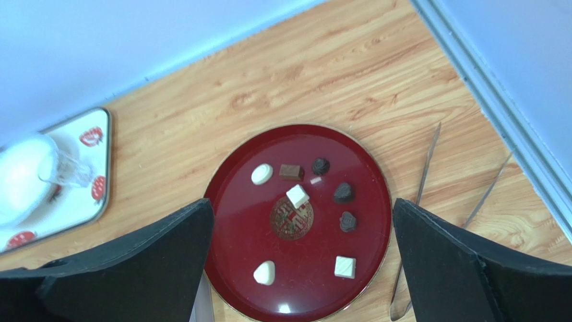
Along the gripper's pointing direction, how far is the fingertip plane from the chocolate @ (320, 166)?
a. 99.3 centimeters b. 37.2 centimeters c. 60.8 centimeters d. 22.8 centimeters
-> d.
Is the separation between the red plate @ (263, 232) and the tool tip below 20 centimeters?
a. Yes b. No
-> b.
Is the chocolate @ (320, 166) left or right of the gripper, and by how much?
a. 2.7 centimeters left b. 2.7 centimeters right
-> b.
